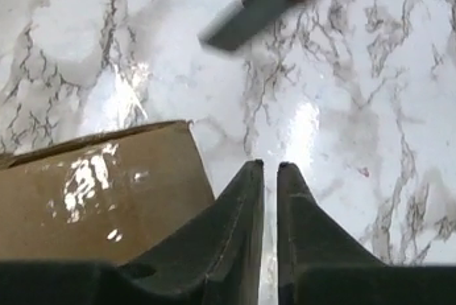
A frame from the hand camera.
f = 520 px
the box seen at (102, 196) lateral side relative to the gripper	left
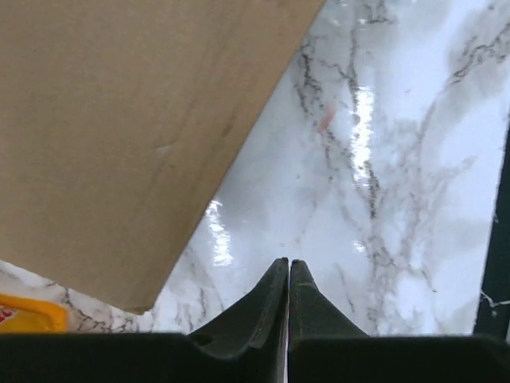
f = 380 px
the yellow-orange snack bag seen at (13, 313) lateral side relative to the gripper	left
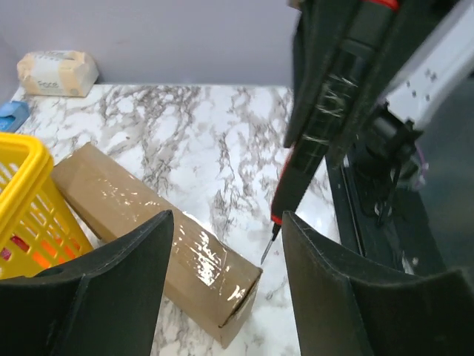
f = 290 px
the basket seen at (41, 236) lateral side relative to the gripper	left
